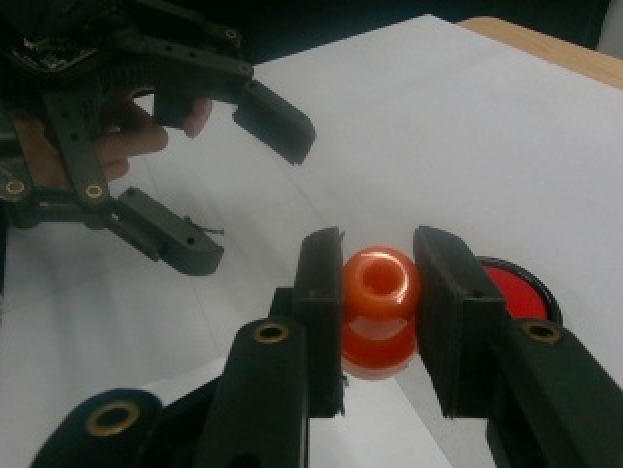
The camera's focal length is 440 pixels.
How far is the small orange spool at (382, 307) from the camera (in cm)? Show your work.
Actual span ~ 3.0 cm
Endpoints: (382, 247), (382, 377)
Span in the image = 377 - 247 = 130 px
Distance from the camera = focal length * actual span / span in the image = 440 * 3.0 / 130 = 10.2 cm
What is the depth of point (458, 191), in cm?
29.9
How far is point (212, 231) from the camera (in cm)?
29.3
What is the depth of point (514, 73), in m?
0.419
